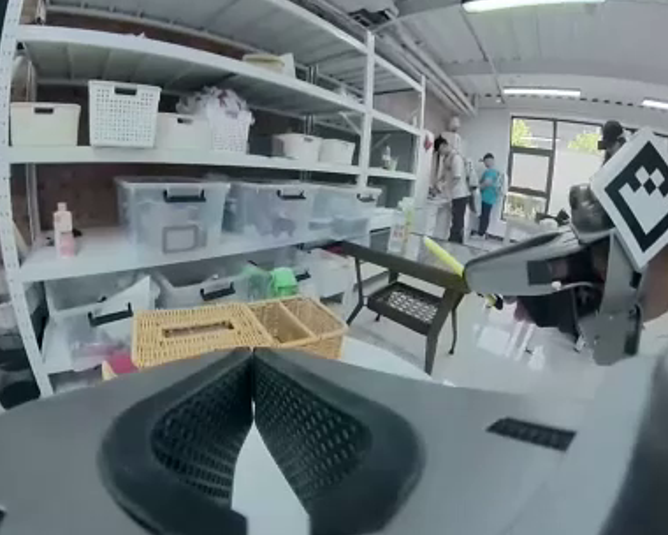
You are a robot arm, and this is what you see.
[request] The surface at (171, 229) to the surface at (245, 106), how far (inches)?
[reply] About 29.8 in.
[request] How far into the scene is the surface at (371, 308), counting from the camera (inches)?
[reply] About 58.4 in.
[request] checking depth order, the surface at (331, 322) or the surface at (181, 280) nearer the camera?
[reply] The surface at (331, 322).
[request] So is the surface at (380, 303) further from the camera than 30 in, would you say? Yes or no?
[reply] Yes.
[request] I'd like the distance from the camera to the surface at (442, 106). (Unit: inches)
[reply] About 177.5 in.
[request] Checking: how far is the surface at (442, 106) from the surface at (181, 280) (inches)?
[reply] About 209.9 in.
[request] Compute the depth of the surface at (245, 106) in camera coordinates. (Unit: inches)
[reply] About 44.7 in.
